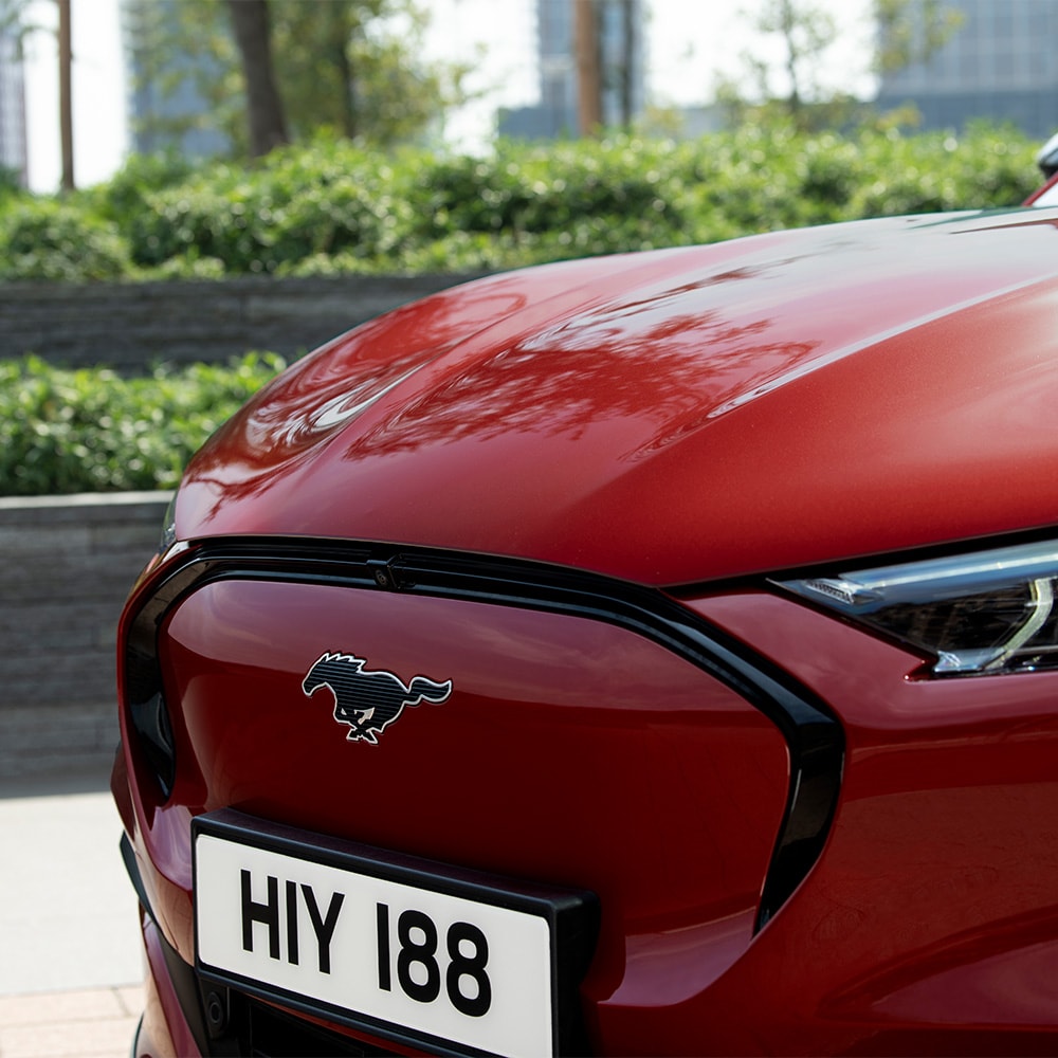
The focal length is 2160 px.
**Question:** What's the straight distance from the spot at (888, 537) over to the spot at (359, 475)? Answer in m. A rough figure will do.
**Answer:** About 0.5 m.

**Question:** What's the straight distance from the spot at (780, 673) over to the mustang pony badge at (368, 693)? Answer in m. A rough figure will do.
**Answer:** About 0.4 m.

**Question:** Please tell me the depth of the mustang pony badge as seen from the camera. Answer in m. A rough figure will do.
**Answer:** About 1.8 m.

